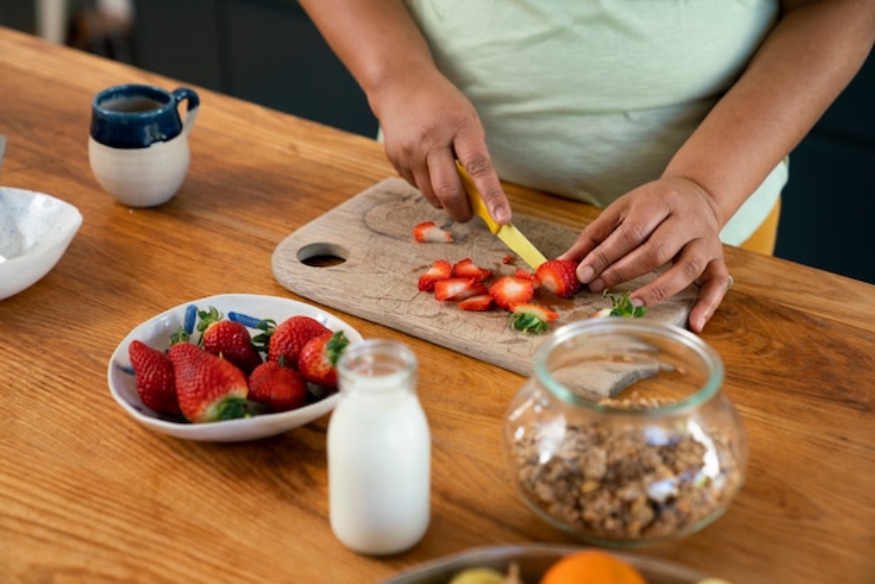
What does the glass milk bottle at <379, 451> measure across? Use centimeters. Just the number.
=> 6.1
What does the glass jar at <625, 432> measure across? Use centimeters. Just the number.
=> 14.8
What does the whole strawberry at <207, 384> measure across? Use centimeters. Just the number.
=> 4.5
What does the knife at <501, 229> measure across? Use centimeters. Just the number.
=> 1.8
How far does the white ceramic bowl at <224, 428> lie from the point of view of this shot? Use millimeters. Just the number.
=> 1046
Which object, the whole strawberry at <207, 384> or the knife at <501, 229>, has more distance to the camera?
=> knife
